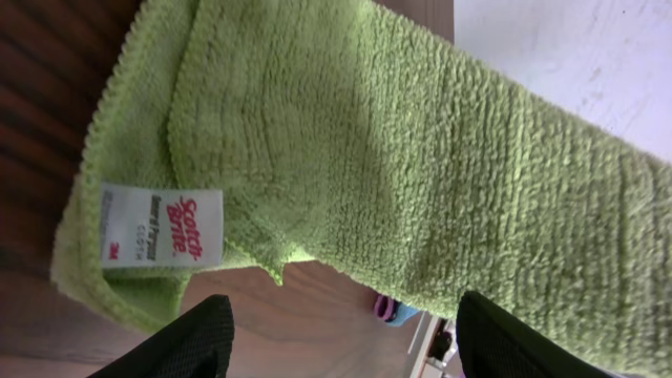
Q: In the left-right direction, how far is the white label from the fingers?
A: Maybe 4.7 centimeters to the left.
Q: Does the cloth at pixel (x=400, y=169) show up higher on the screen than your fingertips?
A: Yes.
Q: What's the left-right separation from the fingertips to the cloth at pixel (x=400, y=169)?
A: Should be 2.2 centimeters to the right.
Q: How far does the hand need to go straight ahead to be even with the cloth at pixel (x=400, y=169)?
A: That'd be 3.9 centimeters.
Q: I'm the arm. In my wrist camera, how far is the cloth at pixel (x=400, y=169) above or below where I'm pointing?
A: That's 2.7 centimeters up, gripper frame.
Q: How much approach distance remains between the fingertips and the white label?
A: The white label: 0.7 centimeters.
